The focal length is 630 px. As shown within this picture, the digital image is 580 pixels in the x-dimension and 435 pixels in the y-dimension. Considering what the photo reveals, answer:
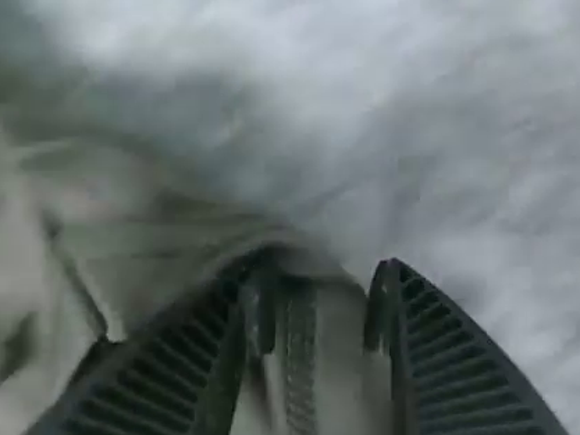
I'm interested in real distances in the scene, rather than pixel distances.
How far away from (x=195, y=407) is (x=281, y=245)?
4.7cm

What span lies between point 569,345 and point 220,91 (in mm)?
105

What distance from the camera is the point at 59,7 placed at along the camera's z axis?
0.12 metres

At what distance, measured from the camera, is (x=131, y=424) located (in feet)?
0.29

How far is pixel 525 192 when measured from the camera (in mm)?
139

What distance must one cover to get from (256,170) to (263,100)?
16 millimetres

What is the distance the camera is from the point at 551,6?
119 millimetres

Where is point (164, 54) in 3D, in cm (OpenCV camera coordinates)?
(-2.6, -3.3, 12.8)

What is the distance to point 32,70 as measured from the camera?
125mm

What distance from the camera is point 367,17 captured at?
0.400 ft

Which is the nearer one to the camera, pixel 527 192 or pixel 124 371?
pixel 124 371

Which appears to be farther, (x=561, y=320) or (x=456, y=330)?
(x=561, y=320)

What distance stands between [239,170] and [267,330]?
0.115 ft

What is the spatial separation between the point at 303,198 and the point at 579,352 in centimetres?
8.0

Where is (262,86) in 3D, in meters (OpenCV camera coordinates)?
(-0.006, -0.027, 0.130)

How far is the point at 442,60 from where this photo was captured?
0.411 ft

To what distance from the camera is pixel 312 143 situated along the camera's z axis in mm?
136

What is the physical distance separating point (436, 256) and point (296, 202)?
35 mm

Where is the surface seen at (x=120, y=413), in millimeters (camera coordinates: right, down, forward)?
(-23, 27, 90)

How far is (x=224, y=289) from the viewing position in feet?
0.40
